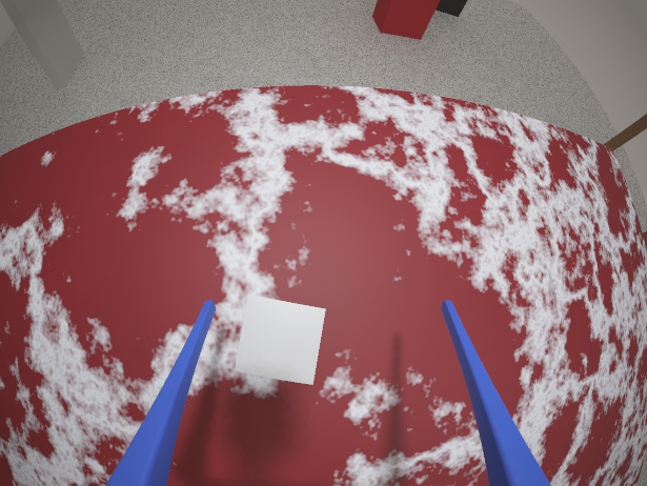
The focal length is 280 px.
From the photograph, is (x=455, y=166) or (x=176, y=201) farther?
(x=455, y=166)

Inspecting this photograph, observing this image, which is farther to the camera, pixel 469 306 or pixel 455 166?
pixel 455 166

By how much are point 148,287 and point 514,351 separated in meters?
0.282

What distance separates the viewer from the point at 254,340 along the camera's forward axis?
0.156 metres

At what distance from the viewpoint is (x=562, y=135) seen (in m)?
0.276

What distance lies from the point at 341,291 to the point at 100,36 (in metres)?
2.840

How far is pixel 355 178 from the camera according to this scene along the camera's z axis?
0.201 m

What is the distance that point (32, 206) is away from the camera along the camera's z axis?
15.6 centimetres

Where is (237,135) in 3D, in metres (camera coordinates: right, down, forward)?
(-0.067, -0.084, 0.199)

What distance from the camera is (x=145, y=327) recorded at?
0.499 ft

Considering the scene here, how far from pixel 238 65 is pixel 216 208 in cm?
155.8

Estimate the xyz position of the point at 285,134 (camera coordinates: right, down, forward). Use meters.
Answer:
(-0.030, -0.085, 0.204)

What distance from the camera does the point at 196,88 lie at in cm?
123.6

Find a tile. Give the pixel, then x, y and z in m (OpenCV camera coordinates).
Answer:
(280, 340), at (-0.026, 0.058, 0.158)

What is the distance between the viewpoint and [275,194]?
189mm

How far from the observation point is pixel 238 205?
0.601ft

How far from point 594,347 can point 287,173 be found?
1.228 ft

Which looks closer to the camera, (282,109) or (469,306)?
(469,306)
